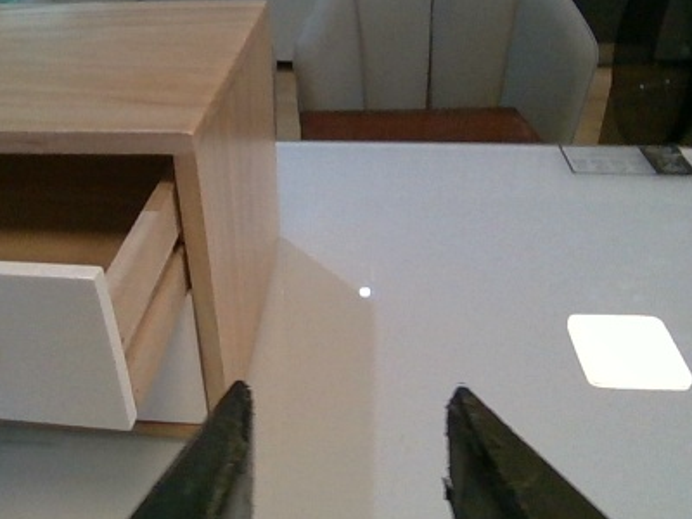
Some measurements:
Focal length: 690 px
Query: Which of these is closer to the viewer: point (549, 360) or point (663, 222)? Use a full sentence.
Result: In the comparison between point (549, 360) and point (663, 222), the closer to the camera is point (549, 360).
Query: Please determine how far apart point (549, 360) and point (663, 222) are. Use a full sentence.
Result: The distance separating point (549, 360) and point (663, 222) is roughly 281 millimeters.
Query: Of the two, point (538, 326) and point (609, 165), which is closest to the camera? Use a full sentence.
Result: For point (538, 326) versus point (609, 165), closer to the camera is point (538, 326).
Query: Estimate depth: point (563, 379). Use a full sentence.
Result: The distance between the lens and point (563, 379) is 523 millimeters.
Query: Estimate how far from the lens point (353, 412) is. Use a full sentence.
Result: From where the picture was taken, point (353, 412) is about 485 millimeters away.
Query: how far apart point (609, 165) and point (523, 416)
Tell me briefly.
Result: Straight-line distance, point (609, 165) to point (523, 416): 453 millimeters.
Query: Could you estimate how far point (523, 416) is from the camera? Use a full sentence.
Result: Seen from the camera, point (523, 416) lies at a depth of 490 millimeters.
